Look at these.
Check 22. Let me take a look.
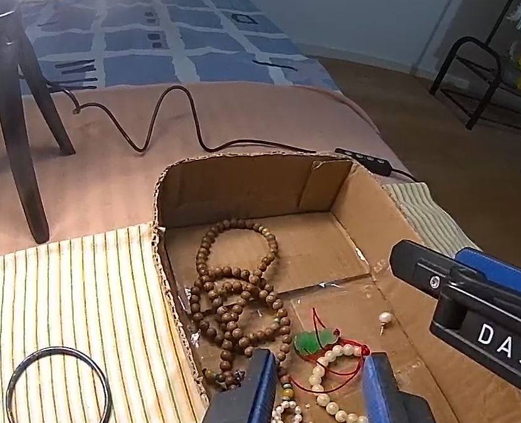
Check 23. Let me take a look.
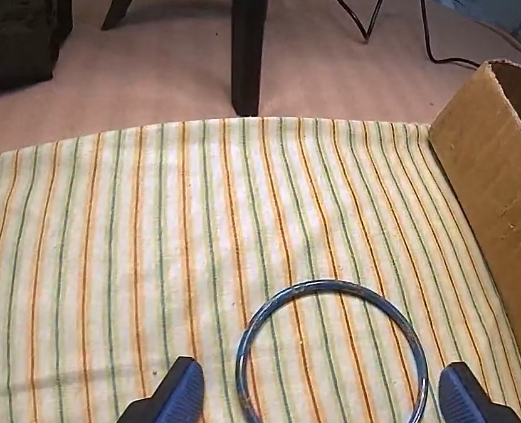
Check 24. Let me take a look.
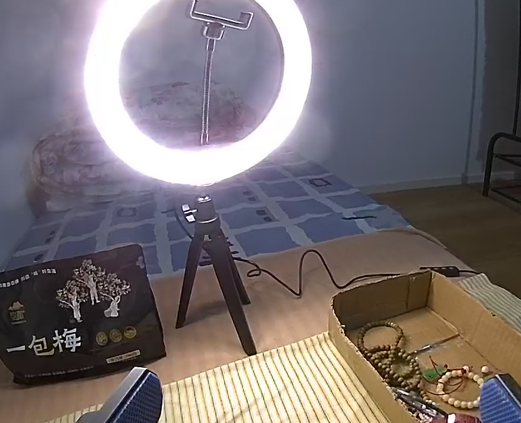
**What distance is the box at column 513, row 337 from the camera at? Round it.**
Along the camera's viewing axis, the box at column 513, row 337 is 0.35 m out.

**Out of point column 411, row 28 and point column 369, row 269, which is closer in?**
Comparing how far point column 411, row 28 and point column 369, row 269 are from the camera, the nearer is point column 369, row 269.

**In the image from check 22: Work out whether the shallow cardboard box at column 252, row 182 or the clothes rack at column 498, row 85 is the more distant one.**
Depth comparison of the shallow cardboard box at column 252, row 182 and the clothes rack at column 498, row 85: the farther is the clothes rack.

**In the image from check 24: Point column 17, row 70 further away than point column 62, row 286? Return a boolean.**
True

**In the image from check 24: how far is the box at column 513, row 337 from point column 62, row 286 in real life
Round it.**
Between point column 62, row 286 and the box at column 513, row 337, the distance is 0.55 m.

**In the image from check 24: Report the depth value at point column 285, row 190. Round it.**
Measured from the camera, point column 285, row 190 is 1.14 m away.

